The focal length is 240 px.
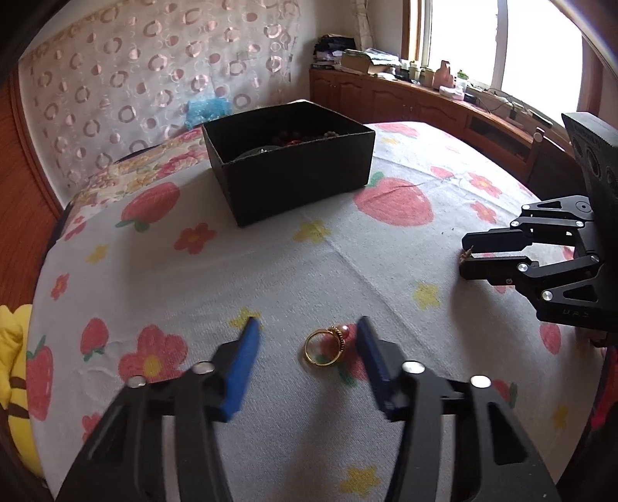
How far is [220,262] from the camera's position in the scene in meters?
0.16

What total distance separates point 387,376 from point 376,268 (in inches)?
3.50

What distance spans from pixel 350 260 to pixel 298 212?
0.06 metres

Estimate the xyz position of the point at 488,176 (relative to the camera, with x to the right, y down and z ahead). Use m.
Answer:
(0.257, -0.123, 0.252)

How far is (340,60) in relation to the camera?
138.5 cm

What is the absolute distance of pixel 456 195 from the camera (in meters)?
0.21

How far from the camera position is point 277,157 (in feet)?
0.49

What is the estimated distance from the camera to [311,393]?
0.345 feet

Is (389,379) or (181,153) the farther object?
(181,153)

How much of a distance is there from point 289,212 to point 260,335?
0.10 meters

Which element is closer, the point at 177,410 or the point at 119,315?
the point at 177,410

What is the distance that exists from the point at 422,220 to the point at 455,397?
0.510 ft

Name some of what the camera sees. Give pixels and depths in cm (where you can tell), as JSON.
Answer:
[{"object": "gold ring", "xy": [322, 345]}, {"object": "black box", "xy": [290, 161], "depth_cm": 15.6}, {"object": "fruit-print cloth", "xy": [270, 262], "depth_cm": 15.7}]

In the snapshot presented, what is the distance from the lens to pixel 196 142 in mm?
981

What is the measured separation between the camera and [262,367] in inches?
4.46

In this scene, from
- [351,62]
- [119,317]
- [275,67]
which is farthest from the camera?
[275,67]

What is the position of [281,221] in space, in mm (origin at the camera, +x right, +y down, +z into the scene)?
(-21, -32, 182)

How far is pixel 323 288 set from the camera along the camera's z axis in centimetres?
14.4
